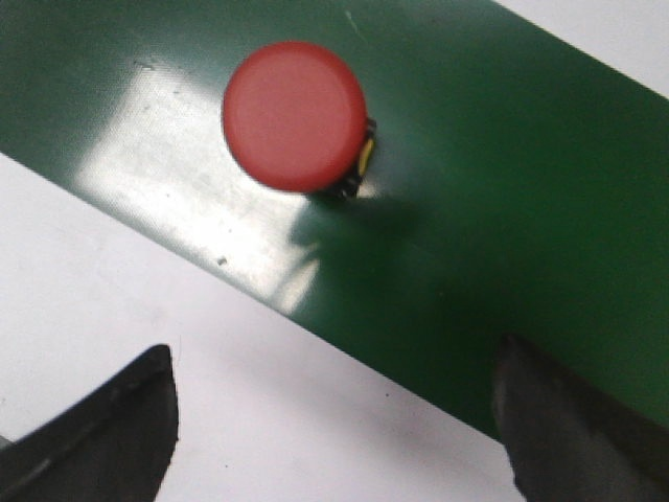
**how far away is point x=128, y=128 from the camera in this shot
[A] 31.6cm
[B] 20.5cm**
B

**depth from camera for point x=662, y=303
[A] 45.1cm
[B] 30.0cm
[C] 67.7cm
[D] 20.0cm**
D

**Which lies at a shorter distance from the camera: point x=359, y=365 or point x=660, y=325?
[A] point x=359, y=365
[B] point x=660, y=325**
B

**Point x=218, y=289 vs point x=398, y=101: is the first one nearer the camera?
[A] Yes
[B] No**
B

